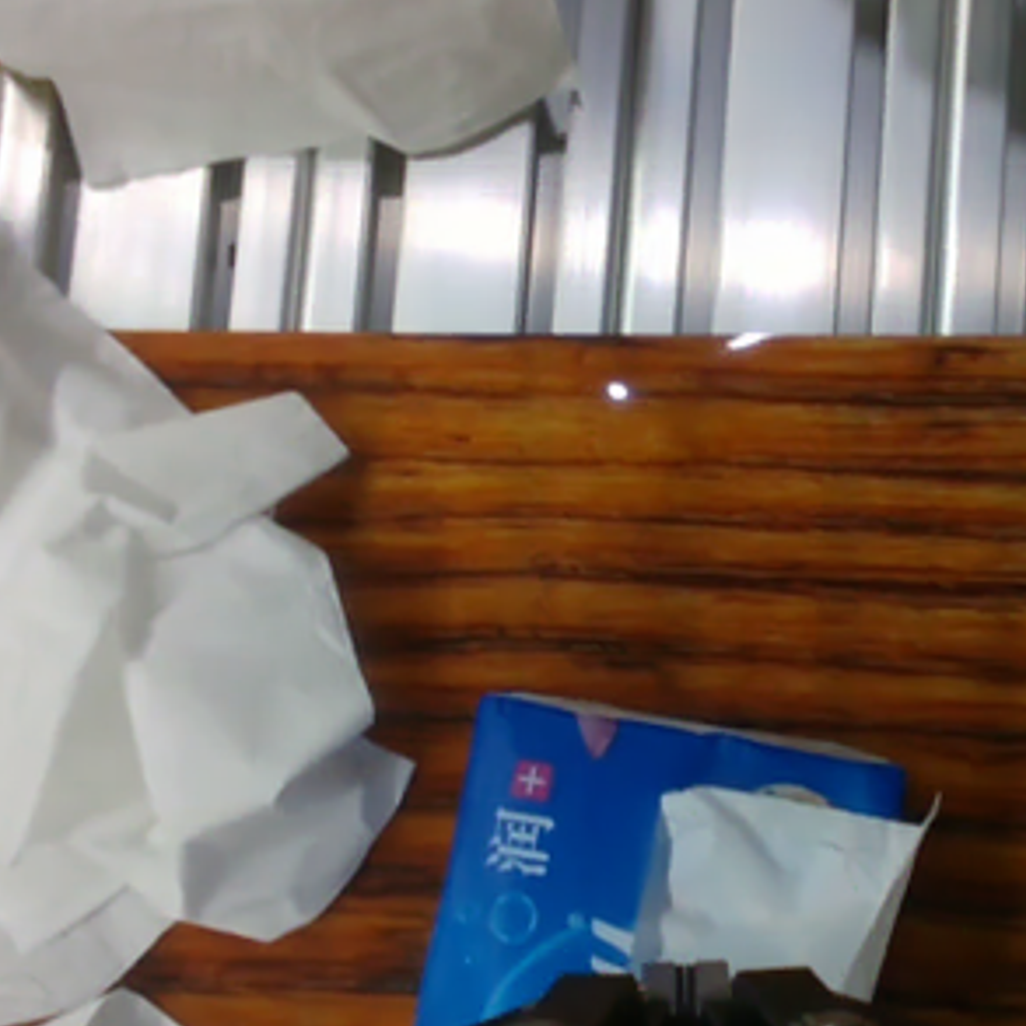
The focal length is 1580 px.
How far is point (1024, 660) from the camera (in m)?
0.381
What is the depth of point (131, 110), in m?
0.379
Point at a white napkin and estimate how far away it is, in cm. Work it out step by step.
Pixel: (225, 47)
Endpoints: (1, 63), (569, 63)
Apparent size = 569 - 1 = 568 px
Actual size ≈ 13.0 cm
Distance from the camera = focal length × actual size / apparent size = 1580 × 13.0 / 568 = 36.2 cm
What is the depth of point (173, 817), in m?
0.339
